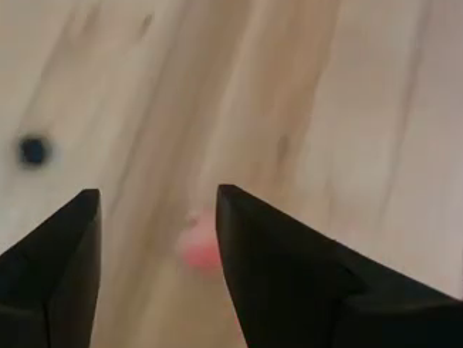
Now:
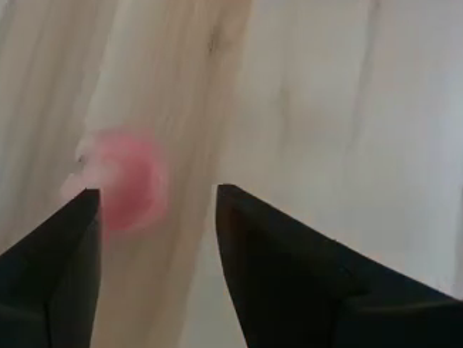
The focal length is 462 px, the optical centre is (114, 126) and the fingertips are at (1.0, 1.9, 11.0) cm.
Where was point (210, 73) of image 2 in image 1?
[279, 168]
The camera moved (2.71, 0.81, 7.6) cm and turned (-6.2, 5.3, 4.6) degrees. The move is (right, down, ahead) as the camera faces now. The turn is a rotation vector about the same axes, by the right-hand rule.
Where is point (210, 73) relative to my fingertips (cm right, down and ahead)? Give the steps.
Match in image 1: (279, 168)
Lens distortion: small
Corrected for the turn = (279, 168) rotated by (6.2, -5.3, -4.6) degrees = (233, 106)
Parallax in y = 106 - 73 = 33 px
Pixels from centre = 106 - 126 = -20 px
Depth = (focal length * move down - pixels from centre * move ahead) / parallax = (462 * 0.81 - (-20) * 7.6) / 33 = (374.22 - (-152)) / 33 = 526.22 / 33 = 15.9 cm
Right of the camera = (x - centre x) * depth / focal length = (210 - 114) * 15.9 / 462 = 3.3 cm
Down from the camera = (y - centre y) * depth / focal length = (73 - 126) * 15.9 / 462 = -1.8 cm
From the fingertips = (right, down, depth) - fingertips = (3.3, -1.8, 15.9) - (1.0, 1.9, 11.0) = (2.3, -3.7, 4.9) cm
Would closing now pinch that exact spot? no
